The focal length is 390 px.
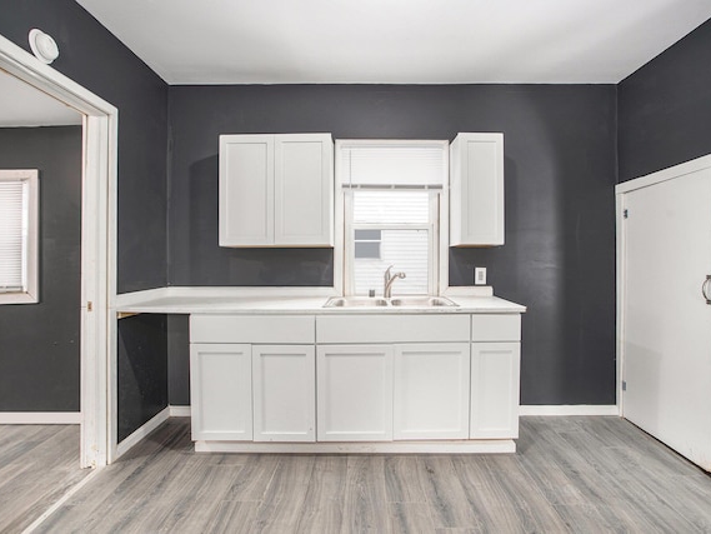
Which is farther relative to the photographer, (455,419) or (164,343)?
(164,343)

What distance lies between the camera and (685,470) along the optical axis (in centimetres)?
221

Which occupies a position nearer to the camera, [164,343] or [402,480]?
[402,480]

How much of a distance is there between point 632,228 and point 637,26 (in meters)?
1.31

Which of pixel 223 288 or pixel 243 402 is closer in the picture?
pixel 243 402

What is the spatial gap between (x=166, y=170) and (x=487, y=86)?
2.59m

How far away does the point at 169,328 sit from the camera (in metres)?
3.07

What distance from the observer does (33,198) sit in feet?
10.2

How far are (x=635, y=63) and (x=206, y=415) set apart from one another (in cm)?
372

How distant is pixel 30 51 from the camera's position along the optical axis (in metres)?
1.83

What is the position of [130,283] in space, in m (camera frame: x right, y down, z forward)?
(-1.48, 0.11, 2.61)

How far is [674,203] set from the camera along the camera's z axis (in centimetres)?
240

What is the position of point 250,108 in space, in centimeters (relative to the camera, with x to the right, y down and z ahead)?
(-81, -123, 306)

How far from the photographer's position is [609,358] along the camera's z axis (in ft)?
9.77

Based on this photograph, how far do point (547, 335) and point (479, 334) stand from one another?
3.17 feet

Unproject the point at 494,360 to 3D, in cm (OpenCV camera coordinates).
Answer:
(86, 58, 239)

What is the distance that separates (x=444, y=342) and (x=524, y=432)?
1.00 m

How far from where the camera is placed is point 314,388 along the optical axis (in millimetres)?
2395

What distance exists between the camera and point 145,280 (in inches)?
110

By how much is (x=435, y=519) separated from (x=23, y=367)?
10.7ft

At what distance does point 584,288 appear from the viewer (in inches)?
118
